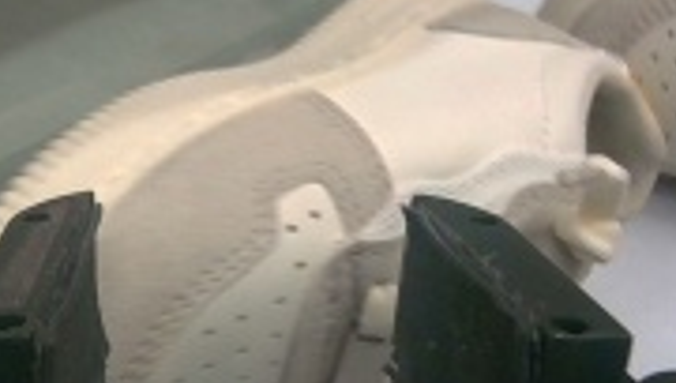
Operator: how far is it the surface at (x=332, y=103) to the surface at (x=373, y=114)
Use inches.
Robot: Estimated: 0.3 inches.
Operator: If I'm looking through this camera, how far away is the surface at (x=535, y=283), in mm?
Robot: 87 millimetres from the camera.
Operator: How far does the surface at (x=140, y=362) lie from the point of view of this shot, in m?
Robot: Approximately 0.110 metres.
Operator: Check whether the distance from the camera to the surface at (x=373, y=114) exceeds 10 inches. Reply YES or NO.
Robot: NO
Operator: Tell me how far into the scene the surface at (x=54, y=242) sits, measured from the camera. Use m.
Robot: About 0.089 metres.
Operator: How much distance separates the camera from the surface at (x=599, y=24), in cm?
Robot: 20.7 centimetres, roughly.
